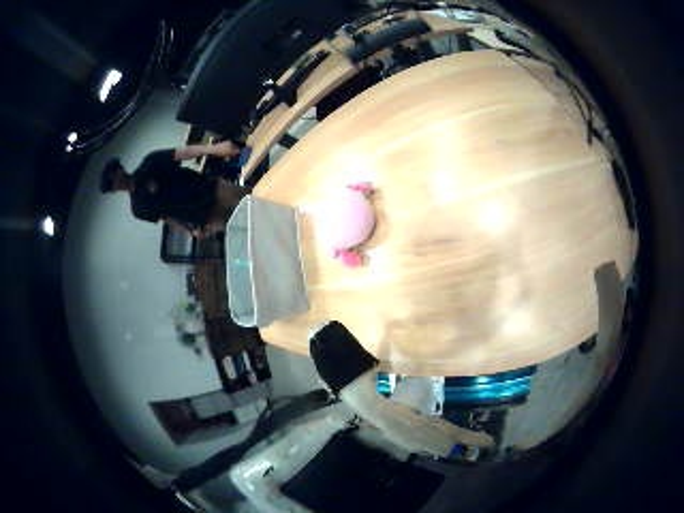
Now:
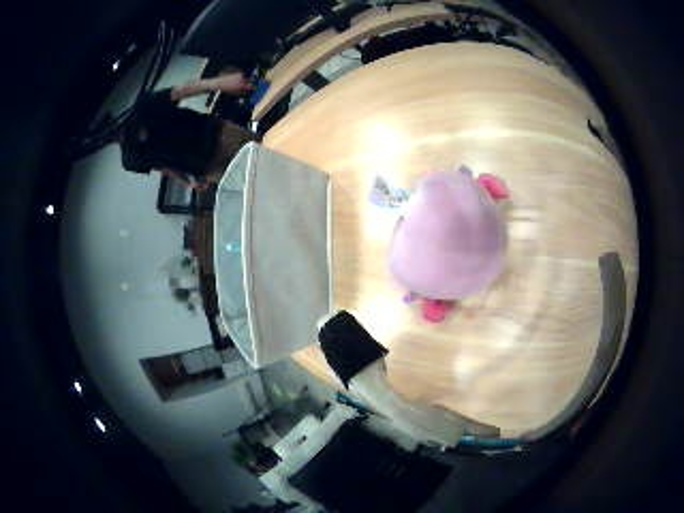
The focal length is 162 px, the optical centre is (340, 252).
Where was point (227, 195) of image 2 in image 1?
[235, 228]
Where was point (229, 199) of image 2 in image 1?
[237, 231]
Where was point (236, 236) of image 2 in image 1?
[242, 255]
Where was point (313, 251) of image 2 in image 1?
[290, 250]
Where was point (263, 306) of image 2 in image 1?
[262, 277]
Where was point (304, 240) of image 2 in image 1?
[284, 244]
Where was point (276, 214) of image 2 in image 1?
[267, 229]
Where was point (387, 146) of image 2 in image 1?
[323, 184]
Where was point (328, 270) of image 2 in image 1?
[302, 263]
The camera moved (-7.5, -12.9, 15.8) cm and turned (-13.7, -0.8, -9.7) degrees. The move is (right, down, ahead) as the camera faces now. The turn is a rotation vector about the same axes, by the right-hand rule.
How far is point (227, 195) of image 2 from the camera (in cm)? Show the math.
Same point in image 1: (235, 228)
Lens distortion: too large to triangulate
Estimated depth ≈ 33.3 cm
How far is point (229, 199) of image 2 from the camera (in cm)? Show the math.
Same point in image 1: (237, 231)
Lens distortion: too large to triangulate
Estimated depth ≈ 33.8 cm
